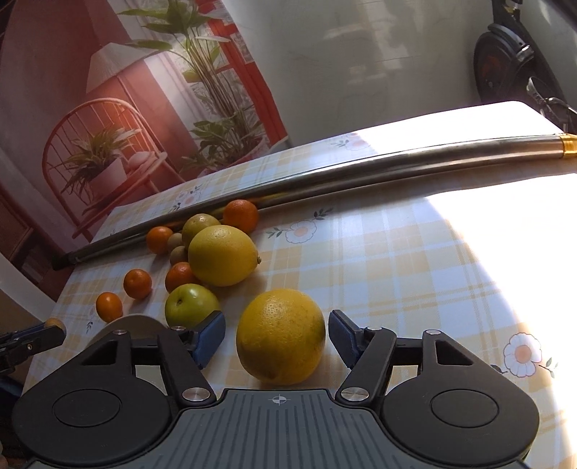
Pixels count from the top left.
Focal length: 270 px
### Can the hand, opened 3 centimeters, get around the yellow citrus fruit? (yes/no)
no

